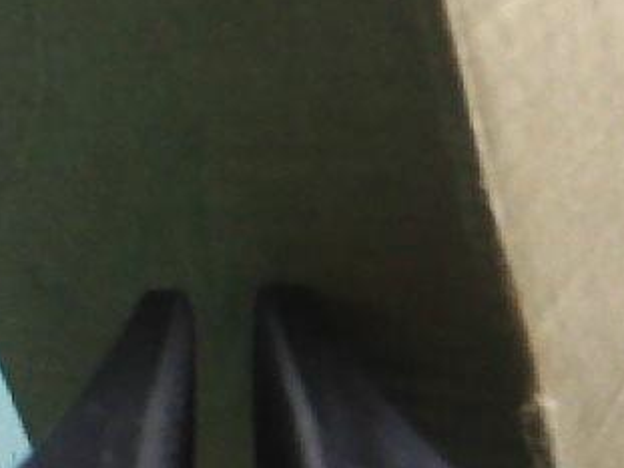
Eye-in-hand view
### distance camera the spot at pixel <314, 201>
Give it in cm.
10.8 cm

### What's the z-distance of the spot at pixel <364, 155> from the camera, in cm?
10.2 cm

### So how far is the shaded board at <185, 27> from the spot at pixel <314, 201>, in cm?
2.4 cm

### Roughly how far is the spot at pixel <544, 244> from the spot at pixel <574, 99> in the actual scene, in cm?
1.8 cm

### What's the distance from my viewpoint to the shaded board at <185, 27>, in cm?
10.6 cm

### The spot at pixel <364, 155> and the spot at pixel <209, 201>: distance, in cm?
2.3 cm

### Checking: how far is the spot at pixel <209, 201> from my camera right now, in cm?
11.6 cm

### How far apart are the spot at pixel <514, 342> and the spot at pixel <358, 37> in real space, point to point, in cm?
3.4 cm

